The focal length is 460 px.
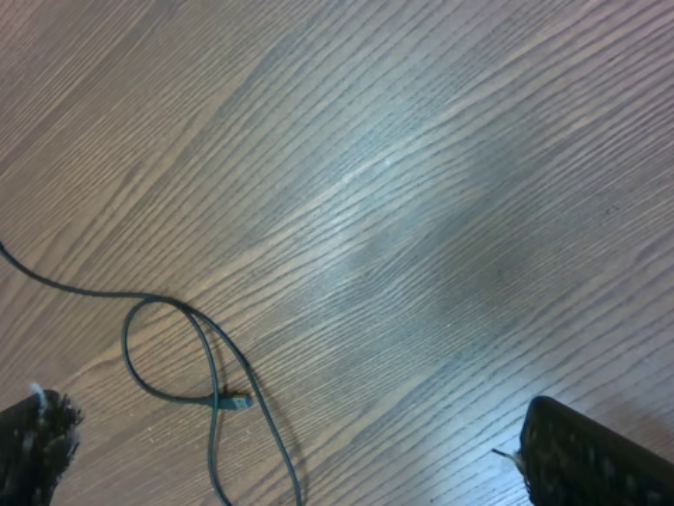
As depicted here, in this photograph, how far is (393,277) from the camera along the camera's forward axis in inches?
14.37

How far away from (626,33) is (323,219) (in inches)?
9.76

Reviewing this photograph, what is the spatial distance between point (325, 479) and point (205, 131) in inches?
12.39

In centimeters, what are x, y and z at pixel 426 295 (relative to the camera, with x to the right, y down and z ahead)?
(6.9, 3.3, 36.2)

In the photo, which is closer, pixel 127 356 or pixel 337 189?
pixel 337 189

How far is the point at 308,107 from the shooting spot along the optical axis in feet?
1.20

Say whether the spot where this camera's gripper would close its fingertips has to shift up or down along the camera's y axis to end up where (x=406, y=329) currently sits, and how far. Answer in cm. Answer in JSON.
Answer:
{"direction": "down", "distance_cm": 2.6}

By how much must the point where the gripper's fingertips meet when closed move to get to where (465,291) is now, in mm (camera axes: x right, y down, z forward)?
(105, -5, 262)

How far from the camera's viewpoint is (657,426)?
0.34 m

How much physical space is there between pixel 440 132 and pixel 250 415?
0.28m

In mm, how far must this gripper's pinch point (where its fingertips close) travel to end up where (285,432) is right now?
323

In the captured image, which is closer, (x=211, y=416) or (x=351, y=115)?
(x=351, y=115)

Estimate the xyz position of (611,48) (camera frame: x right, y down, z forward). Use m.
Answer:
(0.189, -0.142, 0.327)

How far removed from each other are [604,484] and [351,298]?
298 millimetres

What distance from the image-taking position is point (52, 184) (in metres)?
0.41

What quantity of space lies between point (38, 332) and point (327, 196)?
31.8 centimetres

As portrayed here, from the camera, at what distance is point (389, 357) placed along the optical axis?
37.1cm

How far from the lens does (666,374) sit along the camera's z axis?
1.112 feet

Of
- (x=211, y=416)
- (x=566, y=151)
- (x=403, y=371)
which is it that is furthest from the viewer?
(x=211, y=416)

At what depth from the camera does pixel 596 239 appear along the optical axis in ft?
1.11

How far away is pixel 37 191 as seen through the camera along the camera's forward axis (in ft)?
1.36

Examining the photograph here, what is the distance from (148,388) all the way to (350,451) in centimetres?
19.2

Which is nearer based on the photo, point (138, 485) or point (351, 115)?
point (351, 115)

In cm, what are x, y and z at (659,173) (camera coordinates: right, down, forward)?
(22.2, -5.5, 32.9)

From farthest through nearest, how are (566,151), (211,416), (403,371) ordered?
(211,416) → (403,371) → (566,151)

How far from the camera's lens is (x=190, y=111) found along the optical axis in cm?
38.2

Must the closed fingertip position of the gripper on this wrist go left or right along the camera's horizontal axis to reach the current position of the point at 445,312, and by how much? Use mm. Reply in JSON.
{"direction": "right", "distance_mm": 91}
